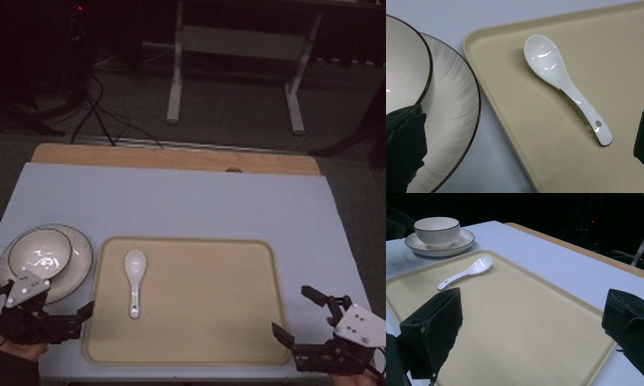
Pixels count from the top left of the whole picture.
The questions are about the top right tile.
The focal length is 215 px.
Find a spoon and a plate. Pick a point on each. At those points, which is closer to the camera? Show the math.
Spoon: at (562, 81), depth: about 22.6 cm
Plate: at (451, 101), depth: about 18.8 cm
Compare the depths: 18.8 < 22.6
Closer to the camera: plate
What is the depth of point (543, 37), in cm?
23.9
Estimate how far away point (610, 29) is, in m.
0.32
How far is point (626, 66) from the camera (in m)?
0.27
